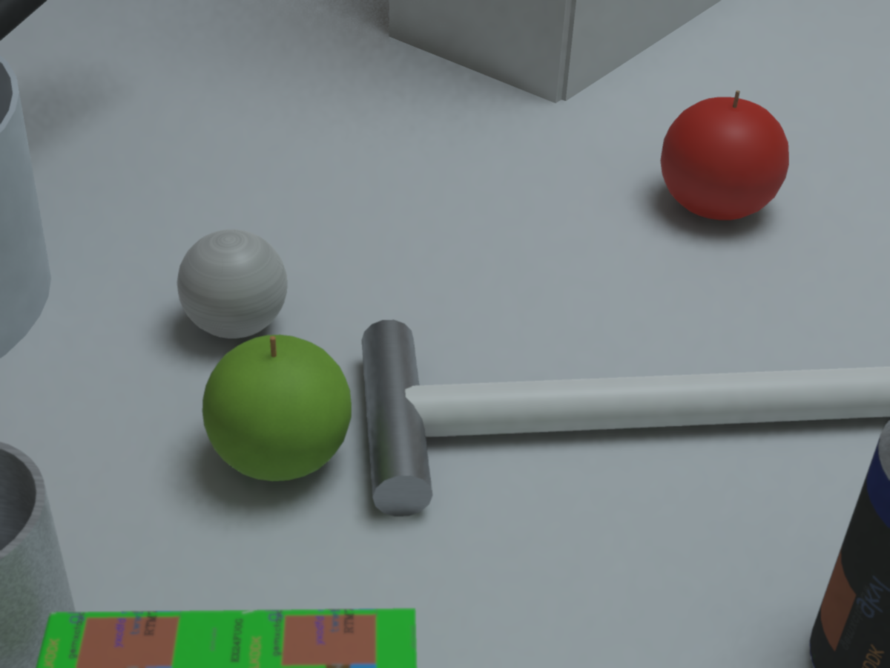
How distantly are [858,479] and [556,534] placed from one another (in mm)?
152

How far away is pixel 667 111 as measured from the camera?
86.6cm

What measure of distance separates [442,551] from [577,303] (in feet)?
0.643

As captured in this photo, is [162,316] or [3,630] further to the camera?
[162,316]

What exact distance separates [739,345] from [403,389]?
193 millimetres

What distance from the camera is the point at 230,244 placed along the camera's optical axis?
0.631 metres

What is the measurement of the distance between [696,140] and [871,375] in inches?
7.18

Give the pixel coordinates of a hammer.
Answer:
[575,407]

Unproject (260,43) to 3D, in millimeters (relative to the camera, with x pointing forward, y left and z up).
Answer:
(926, 136, 215)

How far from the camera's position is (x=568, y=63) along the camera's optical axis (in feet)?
2.806

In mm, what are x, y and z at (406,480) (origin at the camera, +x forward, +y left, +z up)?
(554, 17, -65)

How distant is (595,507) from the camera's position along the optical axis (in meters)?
0.577

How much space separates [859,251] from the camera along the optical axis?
744mm

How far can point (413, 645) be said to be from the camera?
1.051 feet

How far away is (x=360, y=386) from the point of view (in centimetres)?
63.6

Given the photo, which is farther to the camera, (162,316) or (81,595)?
(162,316)

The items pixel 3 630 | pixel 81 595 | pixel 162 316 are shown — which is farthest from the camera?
pixel 162 316

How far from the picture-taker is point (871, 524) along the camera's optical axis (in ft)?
1.471
